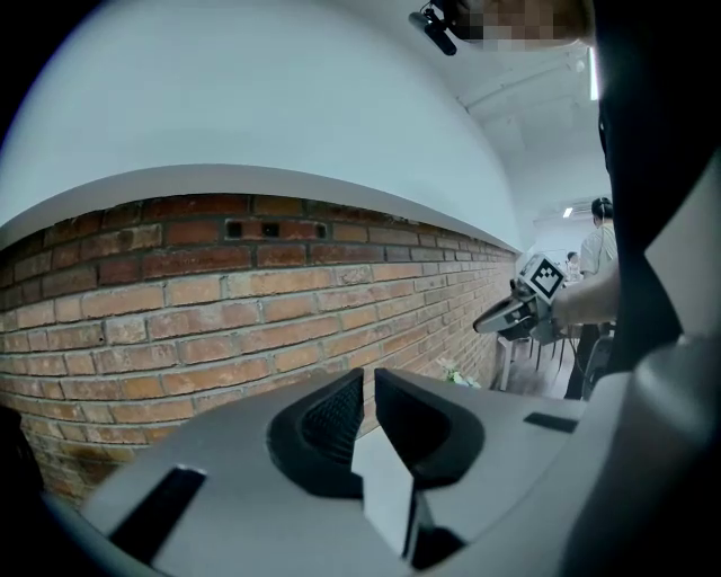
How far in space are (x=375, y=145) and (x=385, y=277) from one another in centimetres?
36.1

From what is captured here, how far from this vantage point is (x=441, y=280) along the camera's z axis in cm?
71.4

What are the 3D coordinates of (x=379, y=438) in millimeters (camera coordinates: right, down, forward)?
(49, 485, 437)

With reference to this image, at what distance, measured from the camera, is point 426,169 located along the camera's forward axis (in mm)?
442

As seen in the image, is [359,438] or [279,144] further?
[359,438]

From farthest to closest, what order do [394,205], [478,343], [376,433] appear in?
[478,343], [376,433], [394,205]

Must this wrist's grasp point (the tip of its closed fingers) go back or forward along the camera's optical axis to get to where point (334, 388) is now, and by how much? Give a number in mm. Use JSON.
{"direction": "back", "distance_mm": 28}

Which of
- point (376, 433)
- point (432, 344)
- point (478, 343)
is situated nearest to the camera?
point (376, 433)

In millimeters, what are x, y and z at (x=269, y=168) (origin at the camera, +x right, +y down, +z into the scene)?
(-143, -183, 208)

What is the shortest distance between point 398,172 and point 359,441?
0.780 meters

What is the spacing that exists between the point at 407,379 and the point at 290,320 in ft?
1.085

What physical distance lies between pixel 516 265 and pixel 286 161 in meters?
3.139

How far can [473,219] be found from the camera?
0.648 metres

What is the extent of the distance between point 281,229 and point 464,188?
74.8 cm

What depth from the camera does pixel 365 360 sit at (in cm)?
47.0

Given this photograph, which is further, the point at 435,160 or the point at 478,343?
the point at 478,343

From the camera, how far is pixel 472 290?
36.99 inches

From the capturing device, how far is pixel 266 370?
0.320 meters

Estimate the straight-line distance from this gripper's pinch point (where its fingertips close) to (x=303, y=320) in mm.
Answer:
305

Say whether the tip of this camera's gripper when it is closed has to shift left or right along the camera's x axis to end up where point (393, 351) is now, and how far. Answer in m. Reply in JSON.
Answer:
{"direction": "right", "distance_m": 0.091}

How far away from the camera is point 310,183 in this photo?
0.899 ft

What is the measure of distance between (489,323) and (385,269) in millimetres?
327

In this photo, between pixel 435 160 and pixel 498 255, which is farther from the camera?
pixel 498 255

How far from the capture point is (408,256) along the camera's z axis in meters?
0.589

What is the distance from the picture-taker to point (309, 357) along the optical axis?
37.8 cm

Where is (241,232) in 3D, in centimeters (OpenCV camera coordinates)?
(-25.4, -11.5, 30.0)

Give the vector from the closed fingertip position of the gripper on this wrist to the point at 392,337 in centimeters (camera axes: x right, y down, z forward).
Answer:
(8.6, 10.8, 42.5)
